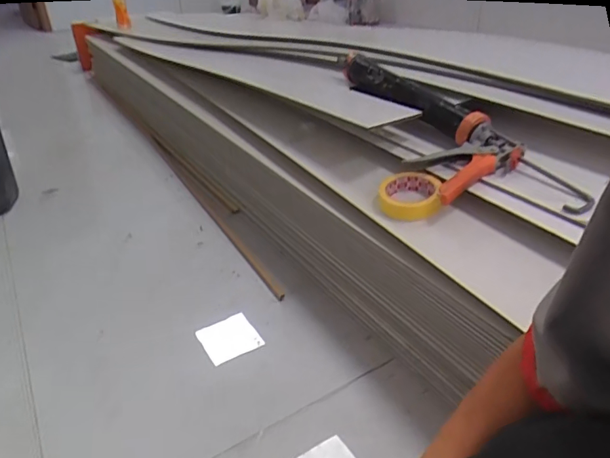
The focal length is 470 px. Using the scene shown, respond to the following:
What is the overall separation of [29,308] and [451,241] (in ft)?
2.892

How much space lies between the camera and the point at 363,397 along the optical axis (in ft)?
2.562

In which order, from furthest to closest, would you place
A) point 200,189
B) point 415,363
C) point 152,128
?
point 152,128 > point 200,189 > point 415,363

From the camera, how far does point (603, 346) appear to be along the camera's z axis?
31.6 centimetres

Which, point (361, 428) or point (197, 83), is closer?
point (361, 428)

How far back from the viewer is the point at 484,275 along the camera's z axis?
24.45 inches

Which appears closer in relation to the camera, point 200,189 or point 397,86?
point 397,86

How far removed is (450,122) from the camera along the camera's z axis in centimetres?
91.7

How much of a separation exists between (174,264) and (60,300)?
0.253m

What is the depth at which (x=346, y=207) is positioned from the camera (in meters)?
0.863

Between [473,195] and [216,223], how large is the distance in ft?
2.642

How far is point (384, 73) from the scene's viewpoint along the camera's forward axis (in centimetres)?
102.1

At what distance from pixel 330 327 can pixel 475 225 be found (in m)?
0.376

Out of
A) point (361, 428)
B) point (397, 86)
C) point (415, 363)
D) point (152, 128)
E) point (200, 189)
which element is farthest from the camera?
point (152, 128)

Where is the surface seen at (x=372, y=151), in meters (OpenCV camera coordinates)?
(0.132, -0.151, 0.917)

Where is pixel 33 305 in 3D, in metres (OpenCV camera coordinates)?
(-0.584, 0.164, 1.005)

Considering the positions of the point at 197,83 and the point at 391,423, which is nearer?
the point at 391,423

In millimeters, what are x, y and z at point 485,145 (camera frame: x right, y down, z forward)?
(299, -138, 774)

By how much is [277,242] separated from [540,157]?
2.115 ft

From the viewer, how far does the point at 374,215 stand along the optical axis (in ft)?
2.667

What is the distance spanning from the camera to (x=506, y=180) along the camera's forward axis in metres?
0.740

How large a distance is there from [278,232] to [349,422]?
1.997 ft

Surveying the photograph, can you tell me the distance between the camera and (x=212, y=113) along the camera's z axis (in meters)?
1.470
